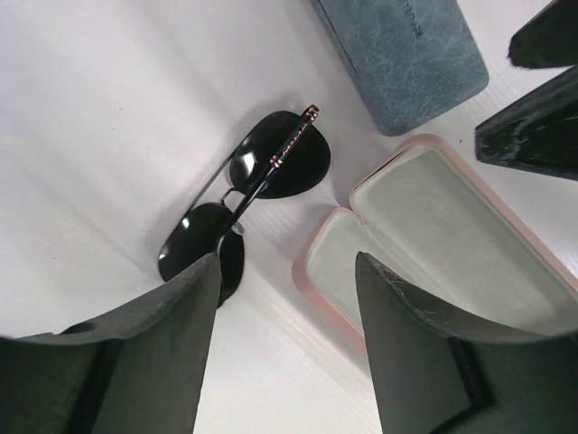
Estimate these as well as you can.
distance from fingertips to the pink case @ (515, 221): 137 millimetres
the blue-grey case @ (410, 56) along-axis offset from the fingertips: 119 millimetres
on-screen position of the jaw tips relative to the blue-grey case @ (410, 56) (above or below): Below
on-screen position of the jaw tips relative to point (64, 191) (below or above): Below
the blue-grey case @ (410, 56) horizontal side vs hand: Right
